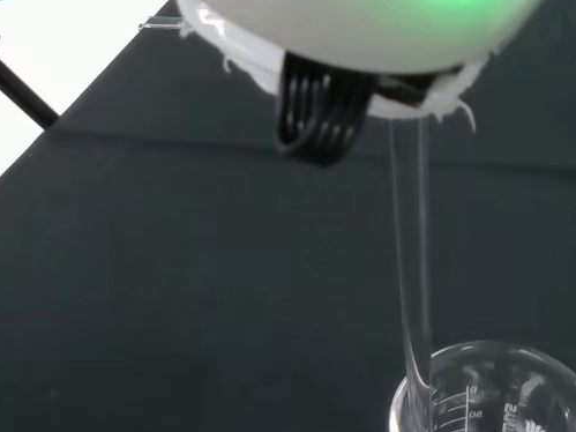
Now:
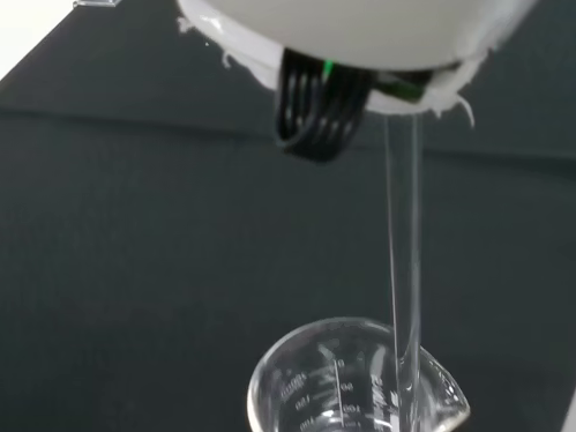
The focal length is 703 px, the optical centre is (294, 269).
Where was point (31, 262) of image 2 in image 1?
[117, 285]
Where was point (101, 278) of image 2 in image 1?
[188, 301]
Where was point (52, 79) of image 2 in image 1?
[123, 101]
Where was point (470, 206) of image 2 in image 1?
[569, 221]
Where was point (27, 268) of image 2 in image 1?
[112, 291]
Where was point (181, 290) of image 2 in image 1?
[272, 312]
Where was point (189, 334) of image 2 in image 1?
[284, 357]
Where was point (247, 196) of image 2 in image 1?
[331, 215]
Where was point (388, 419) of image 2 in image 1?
out of view
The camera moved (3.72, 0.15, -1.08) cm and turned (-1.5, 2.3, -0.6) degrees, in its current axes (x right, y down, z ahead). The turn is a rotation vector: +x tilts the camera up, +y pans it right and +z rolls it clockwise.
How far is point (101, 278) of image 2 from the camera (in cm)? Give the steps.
Same point in image 1: (188, 301)
Lens distortion: small
With the camera's turn undone = (188, 301) rotated by (1.5, -2.3, 0.6) degrees = (159, 281)
Disparity in x = 159 - 101 = 58 px
Pixels from centre = 159 - 294 = -135 px
Depth = (focal length * move right - pixels from centre * move ahead) / disparity = (703 * 3.72 - (-135) * (-1.08)) / 58 = (2615.16 - 145.8) / 58 = 2469.36 / 58 = 42.6 cm
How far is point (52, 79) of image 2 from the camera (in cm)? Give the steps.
Same point in image 1: (123, 101)
Lens distortion: small
With the camera's turn undone = (123, 101) rotated by (1.5, -2.3, 0.6) degrees = (93, 78)
Disparity in x = 93 - 52 = 41 px
Pixels from centre = 93 - 294 = -201 px
Depth = (focal length * move right - pixels from centre * move ahead) / disparity = (703 * 3.72 - (-201) * (-1.08)) / 41 = (2615.16 - 217.08) / 41 = 2398.08 / 41 = 58.5 cm
